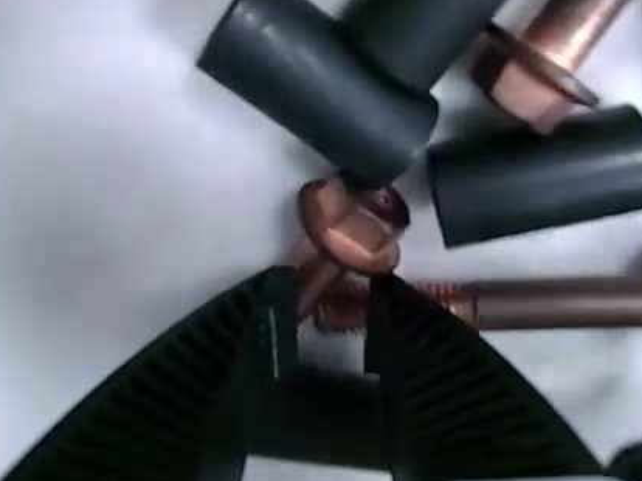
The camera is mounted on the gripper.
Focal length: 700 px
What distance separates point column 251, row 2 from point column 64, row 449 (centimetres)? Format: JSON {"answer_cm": 6.9}
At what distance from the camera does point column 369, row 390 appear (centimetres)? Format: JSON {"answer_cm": 15.3}
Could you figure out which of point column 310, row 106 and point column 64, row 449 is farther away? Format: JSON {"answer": "point column 310, row 106"}
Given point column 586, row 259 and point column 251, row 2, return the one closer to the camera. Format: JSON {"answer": "point column 251, row 2"}
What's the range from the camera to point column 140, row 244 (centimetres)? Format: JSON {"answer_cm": 14.4}
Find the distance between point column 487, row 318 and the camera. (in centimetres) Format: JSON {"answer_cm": 14.2}
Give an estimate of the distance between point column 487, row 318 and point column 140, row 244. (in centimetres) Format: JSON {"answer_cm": 7.2}
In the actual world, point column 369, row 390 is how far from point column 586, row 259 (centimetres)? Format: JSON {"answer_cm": 5.4}
